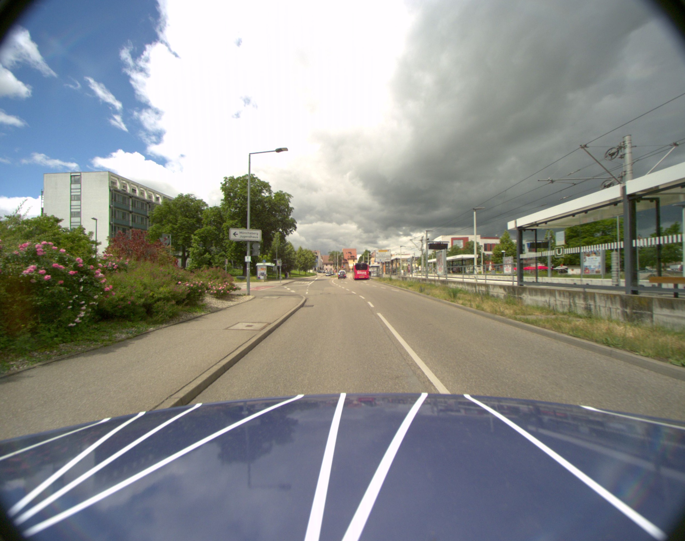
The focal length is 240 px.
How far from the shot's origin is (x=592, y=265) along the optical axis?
1751 centimetres

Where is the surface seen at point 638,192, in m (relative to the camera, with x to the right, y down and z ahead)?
(6.59, -1.81, 5.39)

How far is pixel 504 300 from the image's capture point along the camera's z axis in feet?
33.0

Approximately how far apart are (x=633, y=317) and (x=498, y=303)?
4.83m

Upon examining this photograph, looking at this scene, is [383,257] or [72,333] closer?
[72,333]

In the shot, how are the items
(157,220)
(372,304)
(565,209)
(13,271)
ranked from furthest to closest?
(157,220)
(372,304)
(565,209)
(13,271)

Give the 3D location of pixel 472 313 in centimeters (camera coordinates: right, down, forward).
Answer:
(444, 139, 834)

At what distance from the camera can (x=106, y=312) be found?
5366 mm

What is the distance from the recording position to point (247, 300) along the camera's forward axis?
40.3 feet

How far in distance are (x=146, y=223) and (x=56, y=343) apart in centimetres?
5976

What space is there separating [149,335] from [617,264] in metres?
17.9

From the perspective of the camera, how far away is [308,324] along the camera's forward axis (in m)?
7.78

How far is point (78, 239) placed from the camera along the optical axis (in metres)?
7.06

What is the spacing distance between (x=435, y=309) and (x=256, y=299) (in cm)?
905

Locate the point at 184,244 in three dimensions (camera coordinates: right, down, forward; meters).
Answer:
(-26.66, -4.81, 40.24)

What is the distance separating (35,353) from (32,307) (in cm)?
78

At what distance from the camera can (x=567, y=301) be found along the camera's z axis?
7188 millimetres

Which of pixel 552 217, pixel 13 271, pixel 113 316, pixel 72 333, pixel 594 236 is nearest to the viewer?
pixel 13 271

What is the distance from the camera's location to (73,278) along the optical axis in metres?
4.75

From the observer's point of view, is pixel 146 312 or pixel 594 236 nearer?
pixel 146 312

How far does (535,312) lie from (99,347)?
11836 millimetres

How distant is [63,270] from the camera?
449cm

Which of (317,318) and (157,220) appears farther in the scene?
(157,220)
